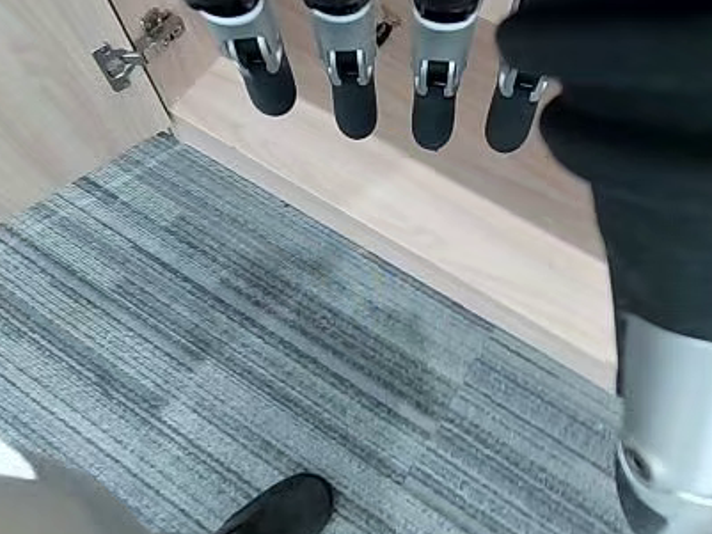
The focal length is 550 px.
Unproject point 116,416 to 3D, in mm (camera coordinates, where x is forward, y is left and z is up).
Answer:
(568, 238, -149)

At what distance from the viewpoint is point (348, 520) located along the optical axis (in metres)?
0.53

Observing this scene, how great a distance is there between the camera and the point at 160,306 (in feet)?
1.99

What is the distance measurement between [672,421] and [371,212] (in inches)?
20.54

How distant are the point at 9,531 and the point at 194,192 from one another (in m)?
0.51

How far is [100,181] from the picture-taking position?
25.92 inches

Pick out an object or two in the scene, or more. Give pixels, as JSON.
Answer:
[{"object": "door hinge", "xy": [139, 45]}]

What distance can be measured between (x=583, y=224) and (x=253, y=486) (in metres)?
0.42

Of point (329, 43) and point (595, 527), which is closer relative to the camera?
point (329, 43)

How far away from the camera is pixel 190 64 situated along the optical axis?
637 millimetres

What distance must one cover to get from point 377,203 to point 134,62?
282mm

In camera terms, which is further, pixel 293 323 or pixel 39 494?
pixel 293 323

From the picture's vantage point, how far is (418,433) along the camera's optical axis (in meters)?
0.55

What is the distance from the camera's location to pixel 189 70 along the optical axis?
64.2 centimetres

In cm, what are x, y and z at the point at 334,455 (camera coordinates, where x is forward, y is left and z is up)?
(55.0, 2.0, -18.8)

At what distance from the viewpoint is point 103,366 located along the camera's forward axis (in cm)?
58.5

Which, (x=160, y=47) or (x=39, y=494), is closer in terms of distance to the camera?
(x=39, y=494)

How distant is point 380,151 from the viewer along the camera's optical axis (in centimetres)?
60.3
